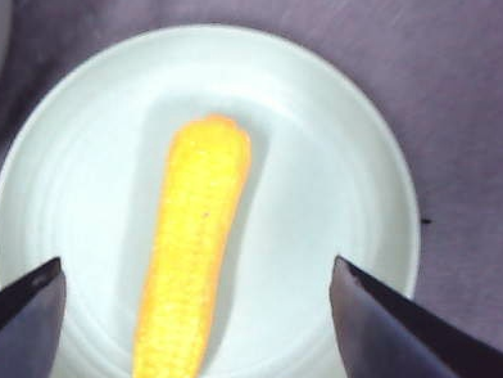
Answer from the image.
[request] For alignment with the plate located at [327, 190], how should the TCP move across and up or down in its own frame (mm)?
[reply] The alignment correction needed for the plate located at [327, 190] in gripper coordinates is 65 mm right and 48 mm down.
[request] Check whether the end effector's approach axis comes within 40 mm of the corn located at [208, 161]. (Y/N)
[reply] Y.
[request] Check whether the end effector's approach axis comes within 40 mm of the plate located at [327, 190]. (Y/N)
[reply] N.
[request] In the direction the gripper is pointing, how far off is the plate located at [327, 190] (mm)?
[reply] Depth-wise, along the approach, the plate located at [327, 190] lies in front of the fingers by 153 mm.
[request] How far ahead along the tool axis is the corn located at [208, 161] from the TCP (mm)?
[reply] Looking down the gripper's axis, the fingertips are behind the corn located at [208, 161] by 129 mm.
